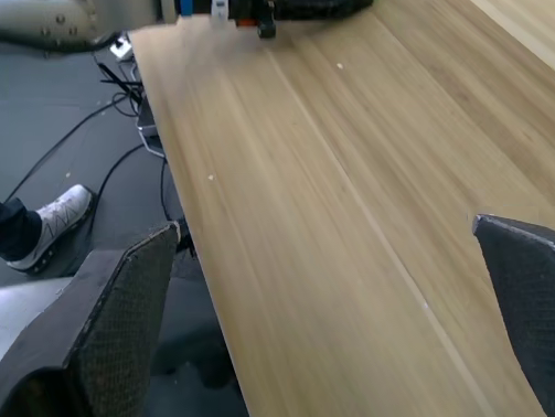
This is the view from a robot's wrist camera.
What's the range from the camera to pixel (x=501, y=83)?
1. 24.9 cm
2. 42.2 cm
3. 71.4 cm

1

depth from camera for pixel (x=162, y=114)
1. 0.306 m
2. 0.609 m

1

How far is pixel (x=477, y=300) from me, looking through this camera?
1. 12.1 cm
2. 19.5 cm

2

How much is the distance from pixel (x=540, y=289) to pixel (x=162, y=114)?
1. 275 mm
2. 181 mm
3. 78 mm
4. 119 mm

1

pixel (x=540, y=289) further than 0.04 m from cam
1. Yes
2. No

1

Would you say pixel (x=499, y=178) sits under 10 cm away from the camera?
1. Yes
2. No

2

